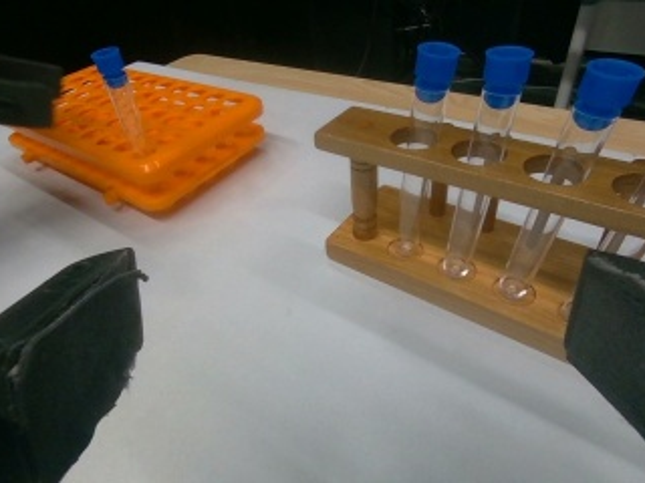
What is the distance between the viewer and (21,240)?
31.4 centimetres

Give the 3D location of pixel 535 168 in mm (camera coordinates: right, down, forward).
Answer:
(87, -30, 182)

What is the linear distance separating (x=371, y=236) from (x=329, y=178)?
0.317 feet

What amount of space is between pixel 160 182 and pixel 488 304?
22.5 centimetres

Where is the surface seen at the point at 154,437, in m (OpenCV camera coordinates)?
(-0.075, 0.088, 0.193)

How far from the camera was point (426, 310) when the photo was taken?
0.23 metres

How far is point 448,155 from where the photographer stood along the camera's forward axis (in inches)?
7.32

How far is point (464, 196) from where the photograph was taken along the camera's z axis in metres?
0.20

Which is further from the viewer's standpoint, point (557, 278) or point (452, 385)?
point (557, 278)

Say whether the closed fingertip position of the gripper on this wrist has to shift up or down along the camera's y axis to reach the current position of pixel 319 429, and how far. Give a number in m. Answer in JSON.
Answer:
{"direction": "down", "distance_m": 0.075}

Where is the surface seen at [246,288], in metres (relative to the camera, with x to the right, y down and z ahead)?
(-0.044, 0.028, 0.257)

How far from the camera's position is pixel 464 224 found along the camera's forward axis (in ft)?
0.69

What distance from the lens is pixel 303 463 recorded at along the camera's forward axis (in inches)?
7.04

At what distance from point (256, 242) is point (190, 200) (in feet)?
0.27

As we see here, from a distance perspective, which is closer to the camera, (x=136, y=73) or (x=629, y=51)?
(x=136, y=73)

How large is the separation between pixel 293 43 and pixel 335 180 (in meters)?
1.35

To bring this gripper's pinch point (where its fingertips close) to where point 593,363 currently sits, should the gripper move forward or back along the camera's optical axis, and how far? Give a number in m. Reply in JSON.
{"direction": "back", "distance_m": 0.032}

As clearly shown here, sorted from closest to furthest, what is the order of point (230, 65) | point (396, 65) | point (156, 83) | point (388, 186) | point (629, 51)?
point (388, 186) < point (156, 83) < point (230, 65) < point (629, 51) < point (396, 65)

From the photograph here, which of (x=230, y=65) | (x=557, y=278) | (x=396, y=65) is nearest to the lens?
(x=557, y=278)

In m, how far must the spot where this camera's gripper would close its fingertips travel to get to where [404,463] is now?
0.11

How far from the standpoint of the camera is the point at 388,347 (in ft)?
0.71

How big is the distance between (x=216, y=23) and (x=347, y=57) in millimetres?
470

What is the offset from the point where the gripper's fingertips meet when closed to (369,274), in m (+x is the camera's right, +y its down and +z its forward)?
(0.022, 0.013, 0.141)

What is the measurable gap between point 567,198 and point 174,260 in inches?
8.75

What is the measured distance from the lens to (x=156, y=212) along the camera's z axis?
306mm

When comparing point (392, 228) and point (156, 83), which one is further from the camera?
point (156, 83)

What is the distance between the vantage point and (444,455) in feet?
0.58
